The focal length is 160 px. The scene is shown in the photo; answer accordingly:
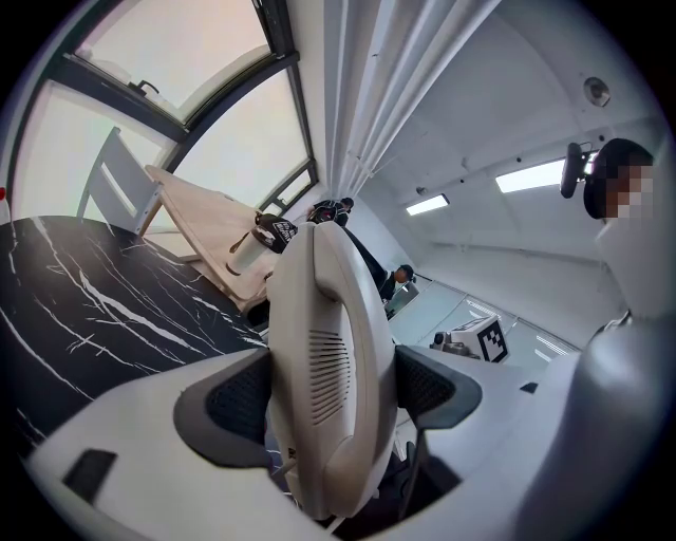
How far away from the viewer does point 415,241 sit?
414.7cm

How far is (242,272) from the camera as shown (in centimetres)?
54.6

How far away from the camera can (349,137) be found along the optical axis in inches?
57.80

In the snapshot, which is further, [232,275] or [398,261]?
[398,261]

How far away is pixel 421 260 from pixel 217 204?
4.74 meters

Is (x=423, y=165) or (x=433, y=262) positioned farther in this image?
(x=433, y=262)

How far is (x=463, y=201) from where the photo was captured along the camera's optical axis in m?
2.28

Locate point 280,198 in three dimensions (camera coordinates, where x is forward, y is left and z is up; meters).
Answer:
(2.592, 0.955, 1.269)

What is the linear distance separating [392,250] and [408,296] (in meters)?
1.37

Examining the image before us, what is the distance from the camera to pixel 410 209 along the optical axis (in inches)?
123.19

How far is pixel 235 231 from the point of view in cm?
76.3

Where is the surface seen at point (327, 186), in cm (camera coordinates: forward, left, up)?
(299.4, 13.6, 168.5)

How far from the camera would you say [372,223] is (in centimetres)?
399.2

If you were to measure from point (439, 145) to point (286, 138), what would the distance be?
2183 millimetres

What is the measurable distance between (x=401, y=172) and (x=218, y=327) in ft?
12.73

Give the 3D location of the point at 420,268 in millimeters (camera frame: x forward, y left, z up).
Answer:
(4185, -2433, 32)

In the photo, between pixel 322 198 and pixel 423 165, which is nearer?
pixel 423 165

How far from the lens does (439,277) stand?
331.3 centimetres

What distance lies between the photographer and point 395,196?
152.95 inches

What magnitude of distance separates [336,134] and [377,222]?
2764 millimetres

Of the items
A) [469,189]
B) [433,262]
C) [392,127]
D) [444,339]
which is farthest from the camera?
[433,262]

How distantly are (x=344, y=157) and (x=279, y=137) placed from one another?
941mm

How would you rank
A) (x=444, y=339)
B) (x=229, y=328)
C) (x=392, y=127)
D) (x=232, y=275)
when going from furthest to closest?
(x=392, y=127) → (x=232, y=275) → (x=229, y=328) → (x=444, y=339)
